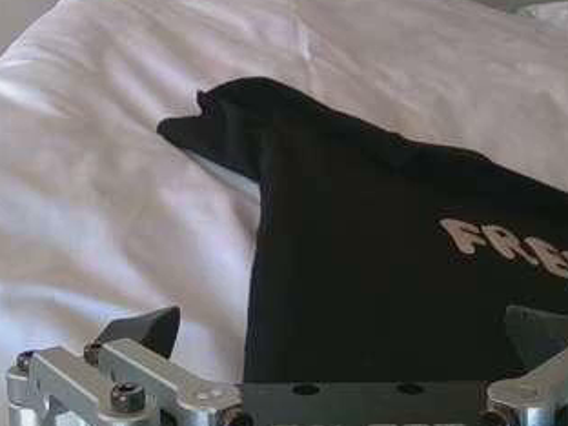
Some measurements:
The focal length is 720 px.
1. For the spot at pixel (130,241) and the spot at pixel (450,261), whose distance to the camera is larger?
The spot at pixel (450,261)
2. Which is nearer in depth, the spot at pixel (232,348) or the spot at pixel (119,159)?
The spot at pixel (232,348)
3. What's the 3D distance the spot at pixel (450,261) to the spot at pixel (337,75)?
Around 0.350m
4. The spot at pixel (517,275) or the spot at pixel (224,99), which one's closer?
The spot at pixel (517,275)
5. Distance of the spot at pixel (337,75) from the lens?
Around 0.788m
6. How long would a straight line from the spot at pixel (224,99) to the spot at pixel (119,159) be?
Around 0.131m
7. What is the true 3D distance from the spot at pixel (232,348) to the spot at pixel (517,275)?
Around 0.239m
